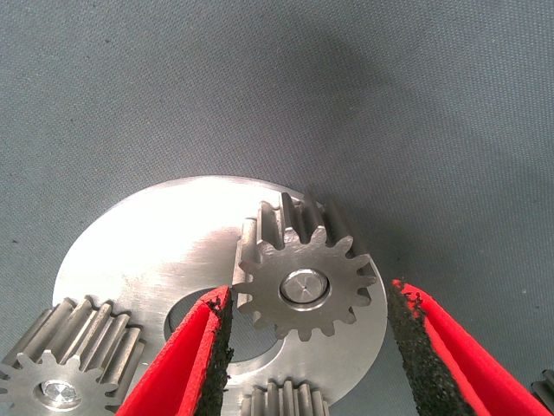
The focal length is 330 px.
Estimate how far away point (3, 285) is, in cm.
13.2
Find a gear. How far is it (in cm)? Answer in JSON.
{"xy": [305, 282], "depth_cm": 9.5}
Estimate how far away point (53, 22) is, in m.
0.097
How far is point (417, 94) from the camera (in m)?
0.111
